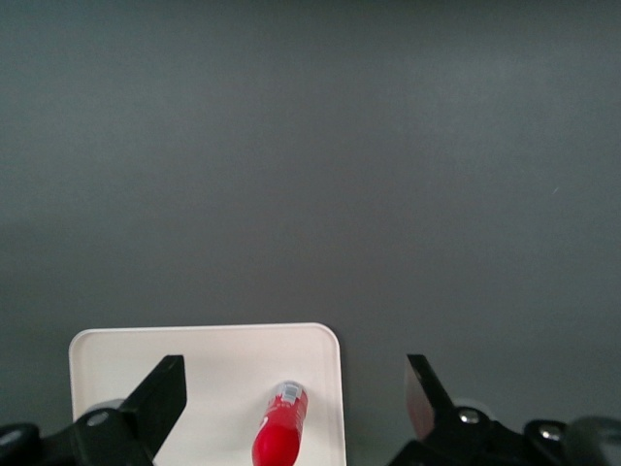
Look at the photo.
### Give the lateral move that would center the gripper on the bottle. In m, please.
Left: 0.028 meters

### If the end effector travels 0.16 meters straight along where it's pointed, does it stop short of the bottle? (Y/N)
Y

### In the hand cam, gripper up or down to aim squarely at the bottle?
Down

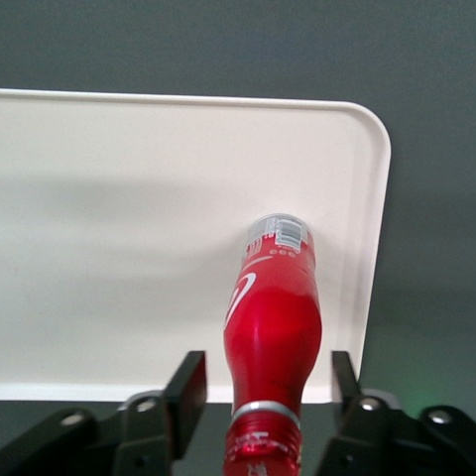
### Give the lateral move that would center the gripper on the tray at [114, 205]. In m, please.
Left: 0.119 meters

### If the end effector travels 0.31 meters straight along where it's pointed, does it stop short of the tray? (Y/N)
N

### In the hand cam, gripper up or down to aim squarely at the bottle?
Up

